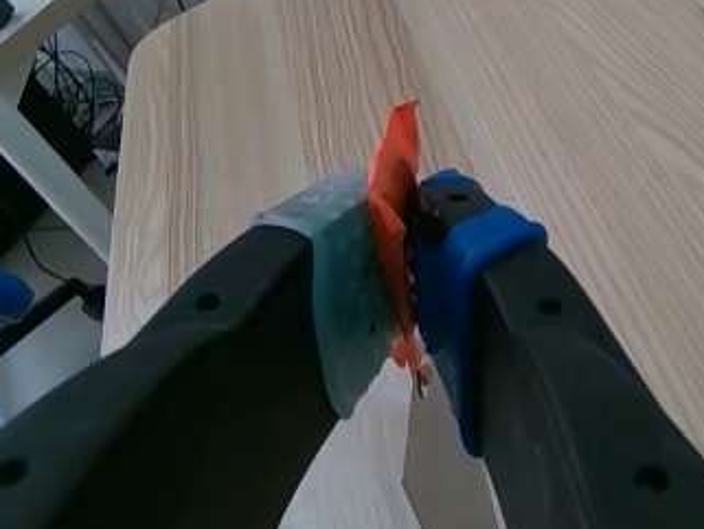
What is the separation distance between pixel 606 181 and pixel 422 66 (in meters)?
0.160

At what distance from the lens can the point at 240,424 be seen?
9.1 cm

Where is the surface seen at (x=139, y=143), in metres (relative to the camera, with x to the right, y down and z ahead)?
(-0.134, -0.078, 0.570)

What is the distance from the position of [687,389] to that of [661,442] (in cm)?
23.1

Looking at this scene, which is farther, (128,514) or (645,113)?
(645,113)

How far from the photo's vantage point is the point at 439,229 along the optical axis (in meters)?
0.112

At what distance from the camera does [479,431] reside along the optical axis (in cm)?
10.8

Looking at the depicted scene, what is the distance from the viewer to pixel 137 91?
623 millimetres

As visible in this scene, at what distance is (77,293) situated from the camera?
5.625 ft

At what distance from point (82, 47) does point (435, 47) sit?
172.9cm

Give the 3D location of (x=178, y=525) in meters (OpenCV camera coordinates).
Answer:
(-0.015, 0.023, 0.082)

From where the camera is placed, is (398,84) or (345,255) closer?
(345,255)

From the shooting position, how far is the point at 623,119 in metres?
0.377

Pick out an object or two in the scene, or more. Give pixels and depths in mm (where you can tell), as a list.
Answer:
- plate [455, 510]
- tag [398, 214]: 120 mm

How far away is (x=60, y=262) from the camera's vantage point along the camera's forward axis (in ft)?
6.428

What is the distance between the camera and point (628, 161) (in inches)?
14.13

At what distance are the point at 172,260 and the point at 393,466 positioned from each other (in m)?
0.199

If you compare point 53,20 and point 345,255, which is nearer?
point 345,255
